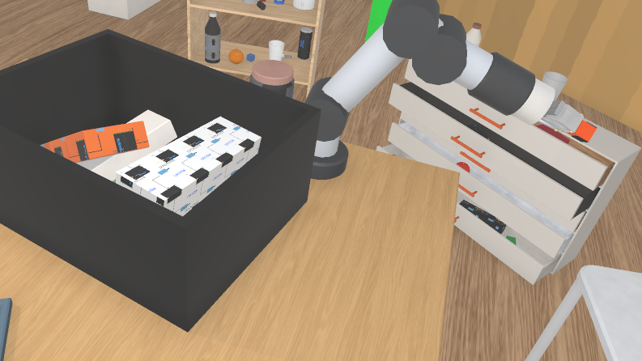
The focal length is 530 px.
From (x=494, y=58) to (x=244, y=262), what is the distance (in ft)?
1.48

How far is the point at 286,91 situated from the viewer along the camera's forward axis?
2.994 ft

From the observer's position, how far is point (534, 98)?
2.514 feet

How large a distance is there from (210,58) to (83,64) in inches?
56.39

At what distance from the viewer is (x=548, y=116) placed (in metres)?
0.78

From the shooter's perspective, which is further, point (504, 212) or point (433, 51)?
point (504, 212)

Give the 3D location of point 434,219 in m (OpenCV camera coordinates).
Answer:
(0.181, 0.063, 0.863)

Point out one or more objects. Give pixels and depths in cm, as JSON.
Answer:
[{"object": "box", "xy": [191, 165], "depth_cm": 65.6}]

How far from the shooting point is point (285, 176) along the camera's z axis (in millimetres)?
728

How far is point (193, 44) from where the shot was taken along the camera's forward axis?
2.21 meters

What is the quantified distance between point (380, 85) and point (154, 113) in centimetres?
214.9

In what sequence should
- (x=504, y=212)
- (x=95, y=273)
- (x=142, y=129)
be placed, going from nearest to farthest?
(x=95, y=273) → (x=142, y=129) → (x=504, y=212)

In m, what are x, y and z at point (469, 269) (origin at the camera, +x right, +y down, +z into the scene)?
(0.512, 0.305, 1.857)

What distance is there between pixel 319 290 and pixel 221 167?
209 mm

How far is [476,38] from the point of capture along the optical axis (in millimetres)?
1935

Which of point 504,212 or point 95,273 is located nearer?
point 95,273

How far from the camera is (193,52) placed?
7.290 ft

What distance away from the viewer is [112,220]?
589 mm
